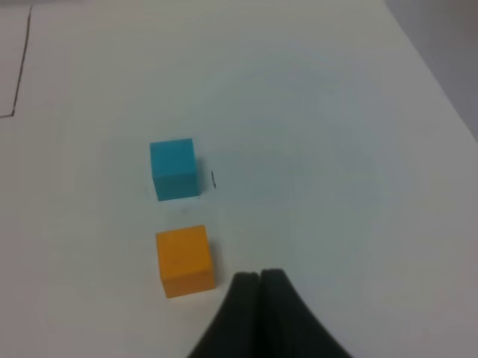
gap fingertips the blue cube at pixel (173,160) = 0.300 m
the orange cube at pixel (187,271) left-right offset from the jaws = 0.043 m left
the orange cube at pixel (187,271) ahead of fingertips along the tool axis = 0.193 m
